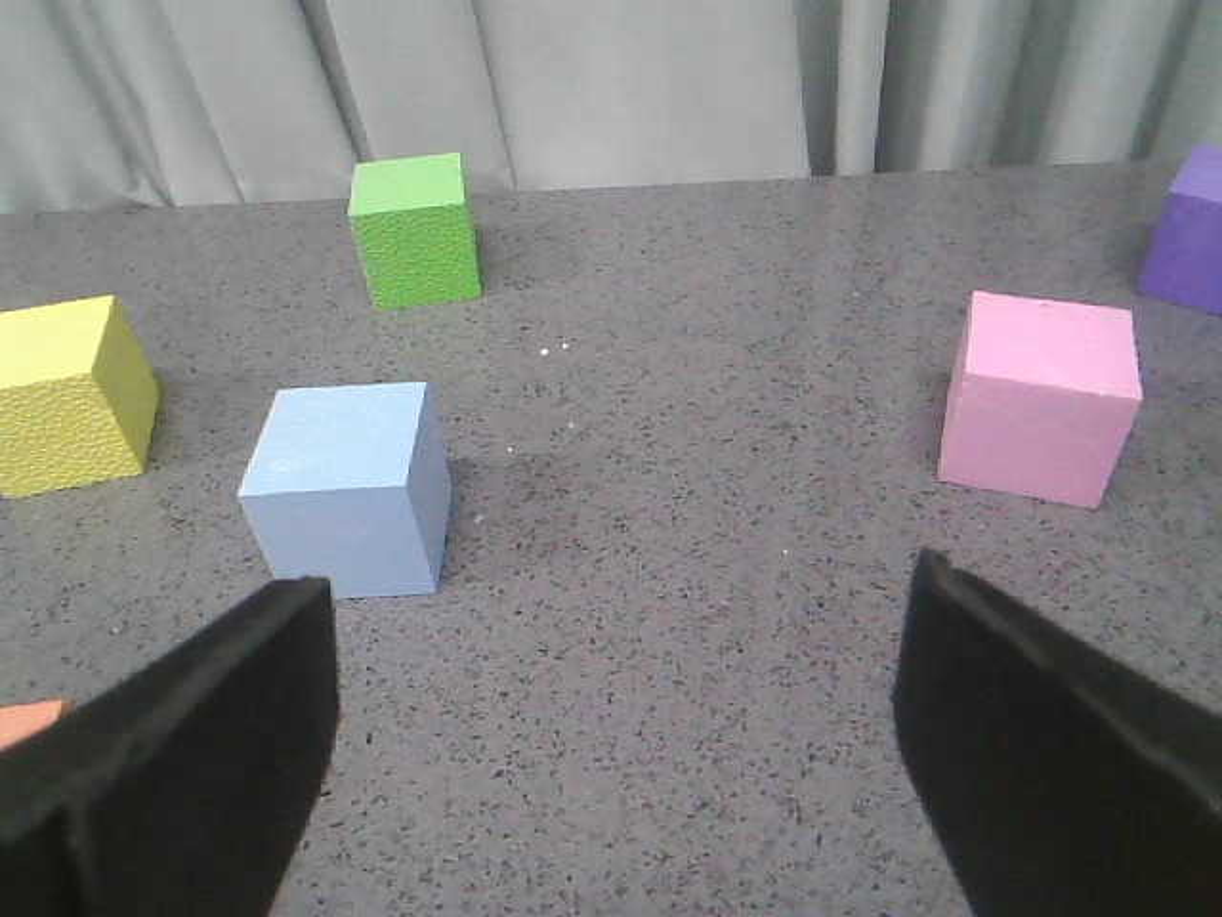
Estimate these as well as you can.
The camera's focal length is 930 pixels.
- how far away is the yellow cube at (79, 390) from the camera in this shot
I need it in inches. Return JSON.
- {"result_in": 15.8}
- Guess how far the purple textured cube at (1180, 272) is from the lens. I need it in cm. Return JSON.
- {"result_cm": 48.2}
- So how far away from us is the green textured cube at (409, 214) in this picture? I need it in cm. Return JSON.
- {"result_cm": 49.6}
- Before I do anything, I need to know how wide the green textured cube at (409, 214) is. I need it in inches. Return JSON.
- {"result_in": 2.5}
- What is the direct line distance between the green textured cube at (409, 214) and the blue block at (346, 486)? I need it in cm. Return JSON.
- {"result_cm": 20.8}
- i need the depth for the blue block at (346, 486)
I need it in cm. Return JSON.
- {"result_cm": 33.4}
